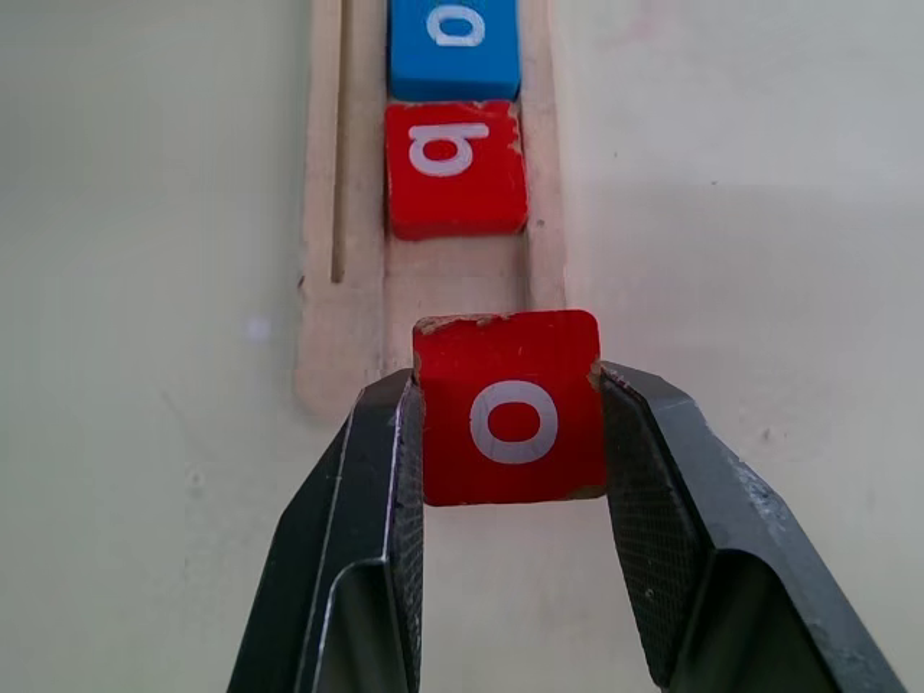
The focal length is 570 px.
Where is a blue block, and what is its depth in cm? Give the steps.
Pixel: (454, 46)
Edges: (390, 50), (519, 50)
Size in pixels = 519 - 390 = 129 px
Physical size ~ 3.1 cm
Distance from the camera = focal length * physical size / size in pixels = 570 * 3.1 / 129 = 13.7 cm
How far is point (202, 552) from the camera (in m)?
0.116
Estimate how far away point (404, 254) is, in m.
0.129
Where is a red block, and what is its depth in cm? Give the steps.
Pixel: (456, 176)
Edges: (388, 173), (522, 167)
Size in pixels = sqrt((522 - 388)**2 + (173 - 167)**2) = 134 px
Physical size ~ 3.0 cm
Distance from the camera = focal length * physical size / size in pixels = 570 * 3.0 / 134 = 12.8 cm
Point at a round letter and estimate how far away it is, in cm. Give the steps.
Pixel: (508, 390)
Edges: (471, 422), (558, 422)
Size in pixels = 558 - 471 = 87 px
Physical size ~ 1.4 cm
Distance from the camera = focal length * physical size / size in pixels = 570 * 1.4 / 87 = 9.2 cm
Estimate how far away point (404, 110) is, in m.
0.130
